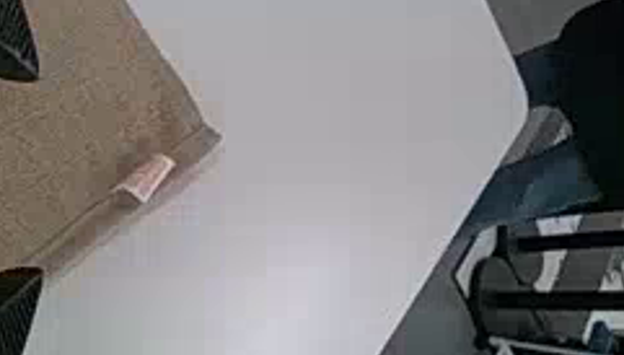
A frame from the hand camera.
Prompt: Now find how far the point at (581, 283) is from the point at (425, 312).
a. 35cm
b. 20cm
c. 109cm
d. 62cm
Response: c

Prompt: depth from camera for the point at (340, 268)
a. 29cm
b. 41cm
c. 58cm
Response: b

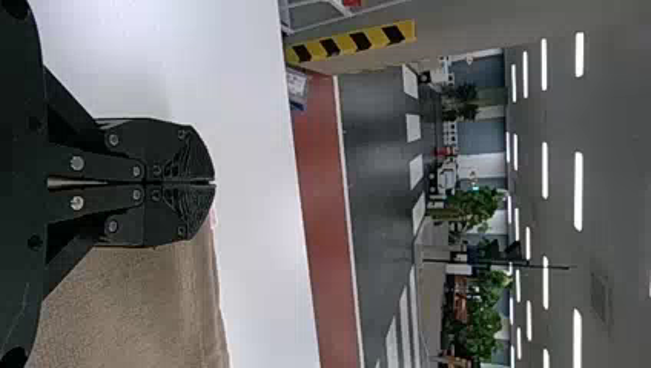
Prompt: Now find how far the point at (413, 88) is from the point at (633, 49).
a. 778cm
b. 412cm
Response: b

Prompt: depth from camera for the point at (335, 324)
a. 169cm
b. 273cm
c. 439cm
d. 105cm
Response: b

